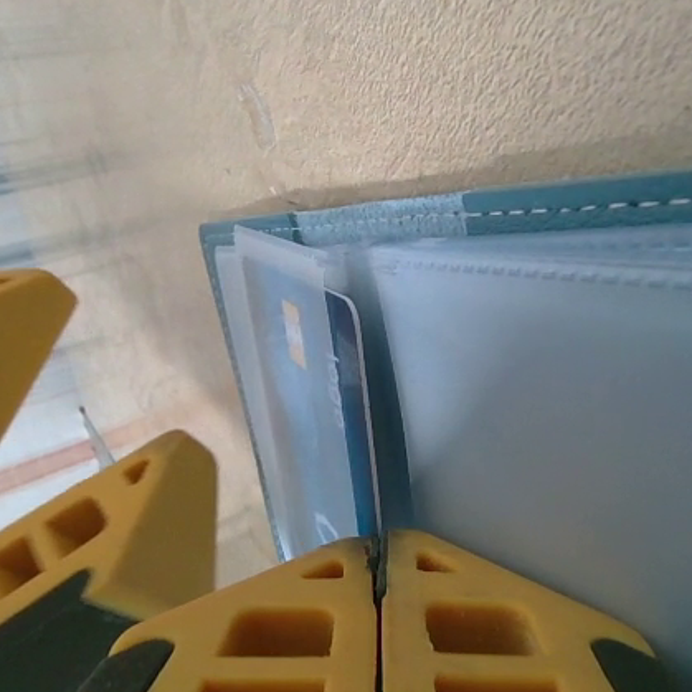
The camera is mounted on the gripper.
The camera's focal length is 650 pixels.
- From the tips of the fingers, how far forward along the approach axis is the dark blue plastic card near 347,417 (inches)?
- Something like 0.5 in.
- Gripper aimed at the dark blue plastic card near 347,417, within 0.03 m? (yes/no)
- yes
